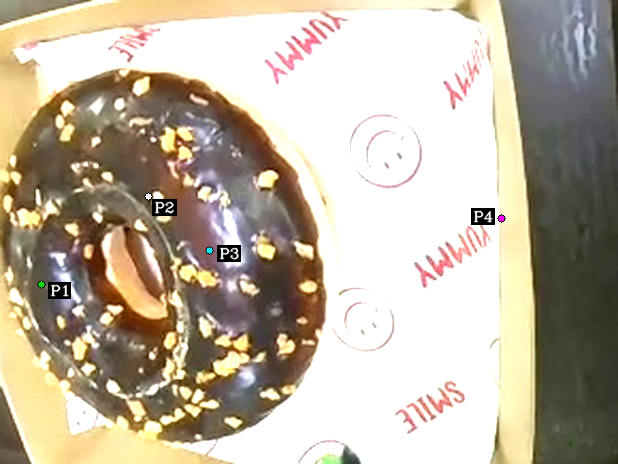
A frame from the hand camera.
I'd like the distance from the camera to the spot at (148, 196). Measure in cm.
roughly 16.4 cm

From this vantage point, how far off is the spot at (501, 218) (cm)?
roughly 15.3 cm

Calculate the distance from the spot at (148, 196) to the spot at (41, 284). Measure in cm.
roughly 4.4 cm

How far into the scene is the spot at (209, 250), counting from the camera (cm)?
roughly 16.1 cm

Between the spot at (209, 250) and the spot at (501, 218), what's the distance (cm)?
roughly 6.1 cm

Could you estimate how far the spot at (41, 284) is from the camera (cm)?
roughly 18.5 cm

